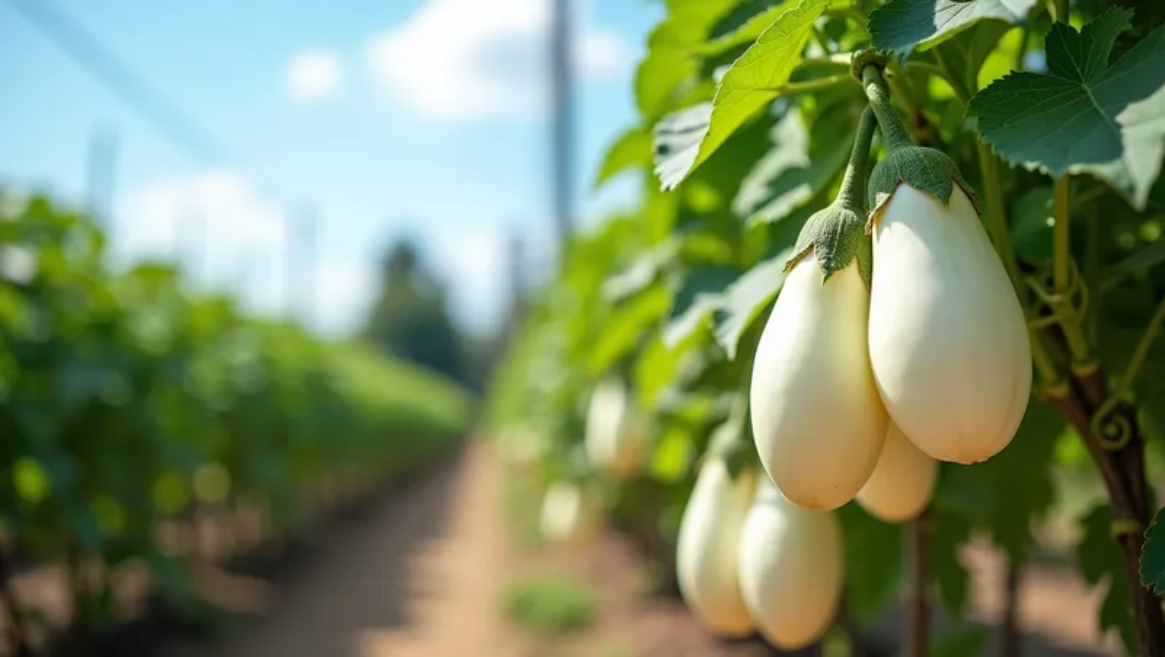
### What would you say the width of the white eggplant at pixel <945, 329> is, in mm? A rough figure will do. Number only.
72

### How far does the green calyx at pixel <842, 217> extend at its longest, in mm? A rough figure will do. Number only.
88

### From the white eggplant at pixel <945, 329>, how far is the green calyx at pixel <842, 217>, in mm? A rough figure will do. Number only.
87

